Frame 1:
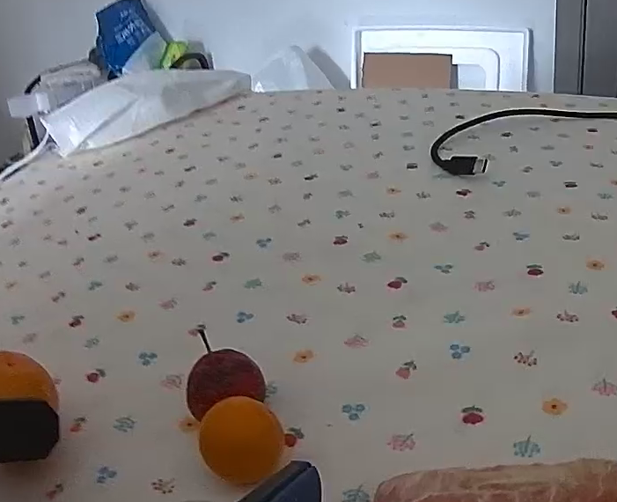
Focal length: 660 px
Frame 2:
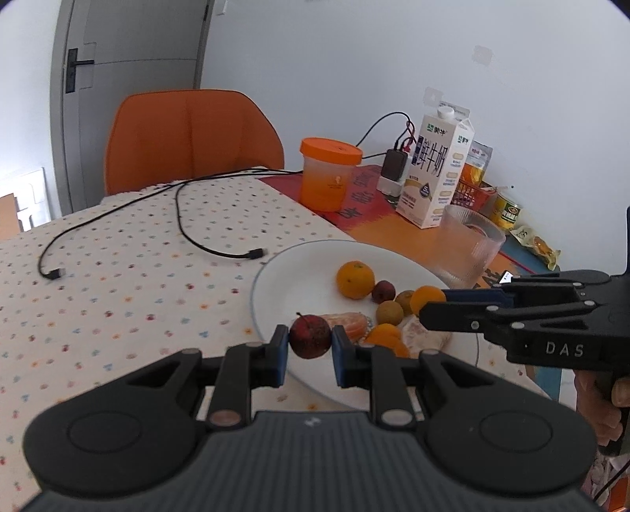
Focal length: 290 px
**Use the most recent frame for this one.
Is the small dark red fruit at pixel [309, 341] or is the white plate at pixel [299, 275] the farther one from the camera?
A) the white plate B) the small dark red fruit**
A)

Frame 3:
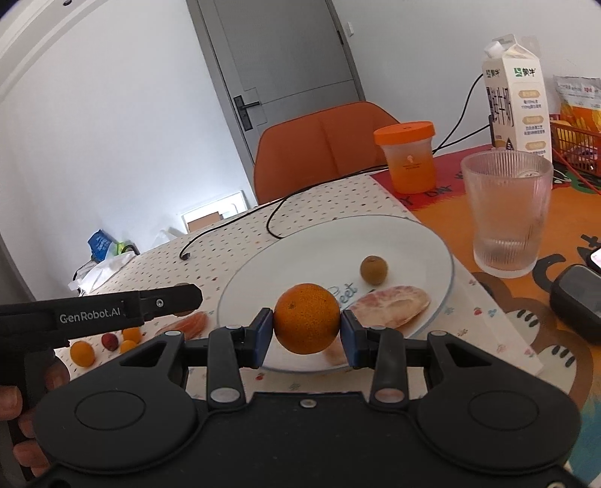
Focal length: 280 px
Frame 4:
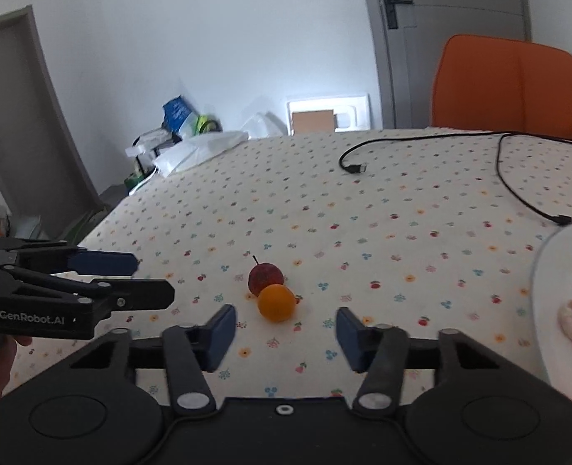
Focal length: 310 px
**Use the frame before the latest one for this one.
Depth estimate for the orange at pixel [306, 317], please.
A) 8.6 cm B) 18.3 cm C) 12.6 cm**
C)

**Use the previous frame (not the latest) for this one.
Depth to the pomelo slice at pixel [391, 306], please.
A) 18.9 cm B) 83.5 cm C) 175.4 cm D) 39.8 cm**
A)

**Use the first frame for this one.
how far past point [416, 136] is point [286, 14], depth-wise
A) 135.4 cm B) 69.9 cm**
A)

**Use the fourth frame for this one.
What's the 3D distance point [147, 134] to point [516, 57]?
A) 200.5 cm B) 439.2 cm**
A)

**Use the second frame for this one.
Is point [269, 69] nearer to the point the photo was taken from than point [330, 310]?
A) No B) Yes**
A)

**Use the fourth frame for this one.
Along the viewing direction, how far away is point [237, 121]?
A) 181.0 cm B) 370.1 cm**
A)

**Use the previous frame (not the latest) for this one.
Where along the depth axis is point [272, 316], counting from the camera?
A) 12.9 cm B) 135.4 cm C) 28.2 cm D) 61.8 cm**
A)

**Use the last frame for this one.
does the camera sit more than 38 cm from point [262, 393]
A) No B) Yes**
A)

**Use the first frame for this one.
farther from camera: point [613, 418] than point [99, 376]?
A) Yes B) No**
B)

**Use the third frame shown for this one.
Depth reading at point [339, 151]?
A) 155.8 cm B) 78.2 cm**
B)

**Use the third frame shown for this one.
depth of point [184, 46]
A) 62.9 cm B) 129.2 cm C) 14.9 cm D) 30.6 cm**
B)

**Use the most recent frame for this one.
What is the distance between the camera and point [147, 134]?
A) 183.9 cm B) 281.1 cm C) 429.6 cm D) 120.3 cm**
A)

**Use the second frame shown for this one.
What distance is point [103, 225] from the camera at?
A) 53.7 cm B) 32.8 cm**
B)

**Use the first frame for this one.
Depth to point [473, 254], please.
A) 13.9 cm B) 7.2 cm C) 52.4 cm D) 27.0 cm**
D)

